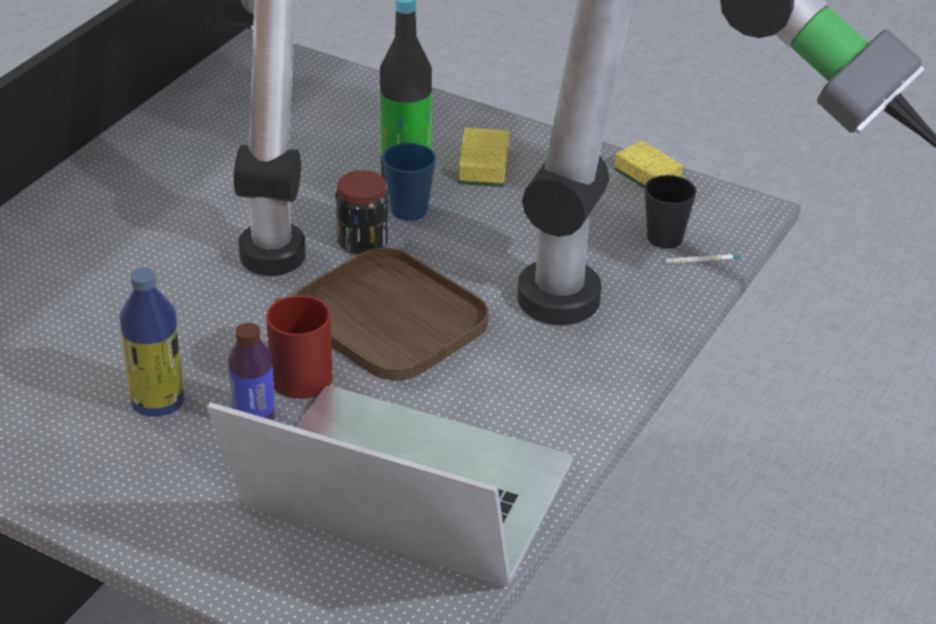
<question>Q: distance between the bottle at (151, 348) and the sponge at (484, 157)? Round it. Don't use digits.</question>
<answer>Seventy centimetres.</answer>
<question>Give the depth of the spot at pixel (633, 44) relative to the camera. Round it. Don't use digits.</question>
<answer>Four hundred seventy-eight centimetres.</answer>
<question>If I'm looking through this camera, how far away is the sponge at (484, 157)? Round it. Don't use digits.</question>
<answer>Two hundred sixty-five centimetres.</answer>
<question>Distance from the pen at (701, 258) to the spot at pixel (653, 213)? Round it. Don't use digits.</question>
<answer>Ten centimetres.</answer>
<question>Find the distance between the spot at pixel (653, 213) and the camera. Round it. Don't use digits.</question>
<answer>Two hundred fifty centimetres.</answer>
